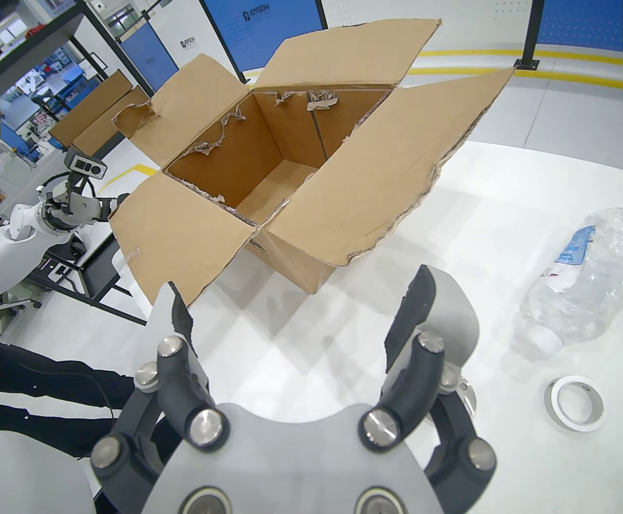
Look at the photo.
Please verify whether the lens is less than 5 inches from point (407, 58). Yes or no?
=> No.
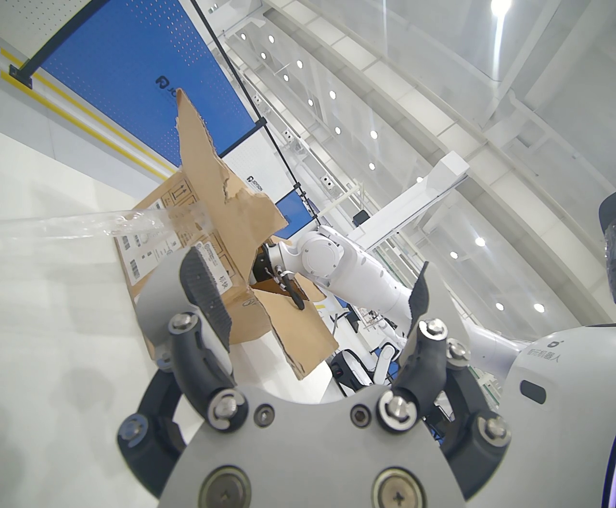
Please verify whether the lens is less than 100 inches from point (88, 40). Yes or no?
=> Yes.
